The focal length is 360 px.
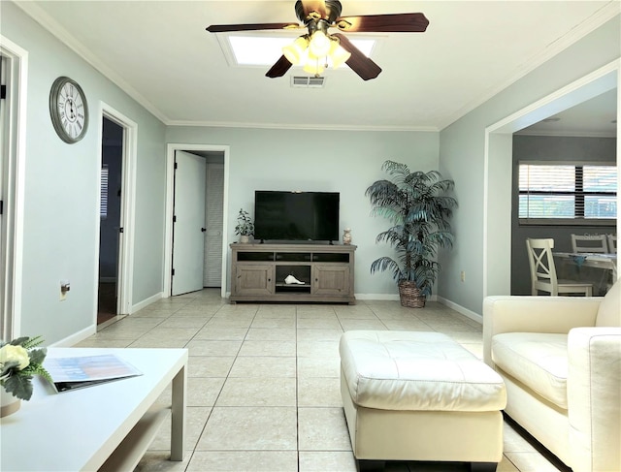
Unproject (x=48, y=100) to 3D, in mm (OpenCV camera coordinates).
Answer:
(-1895, -981, 2605)

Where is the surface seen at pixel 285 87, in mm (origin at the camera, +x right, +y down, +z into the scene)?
(-260, -1557, 3785)

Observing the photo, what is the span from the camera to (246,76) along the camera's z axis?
349 centimetres

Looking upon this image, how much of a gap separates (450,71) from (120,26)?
2.76 metres

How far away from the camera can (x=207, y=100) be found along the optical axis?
419 cm

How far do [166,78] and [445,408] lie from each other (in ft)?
12.2

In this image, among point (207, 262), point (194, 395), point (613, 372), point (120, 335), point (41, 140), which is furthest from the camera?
point (207, 262)

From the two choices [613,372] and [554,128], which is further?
[554,128]

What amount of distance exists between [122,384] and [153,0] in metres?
2.37

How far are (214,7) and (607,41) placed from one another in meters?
2.60

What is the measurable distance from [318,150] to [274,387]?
3.69 meters

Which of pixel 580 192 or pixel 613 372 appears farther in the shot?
pixel 580 192

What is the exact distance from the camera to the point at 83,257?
312 cm

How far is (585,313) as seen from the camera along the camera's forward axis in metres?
1.92

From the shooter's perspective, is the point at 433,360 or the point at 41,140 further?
the point at 41,140

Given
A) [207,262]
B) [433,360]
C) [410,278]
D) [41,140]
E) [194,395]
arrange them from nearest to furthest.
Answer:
[433,360] → [194,395] → [41,140] → [410,278] → [207,262]

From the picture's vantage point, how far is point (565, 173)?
5293 mm

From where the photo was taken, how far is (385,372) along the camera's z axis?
53.6 inches

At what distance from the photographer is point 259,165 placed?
5160mm

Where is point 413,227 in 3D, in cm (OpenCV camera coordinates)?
(136, -11, 475)

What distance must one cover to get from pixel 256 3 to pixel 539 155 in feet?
15.3

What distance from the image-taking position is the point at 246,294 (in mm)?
4672

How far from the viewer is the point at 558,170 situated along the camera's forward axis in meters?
5.27
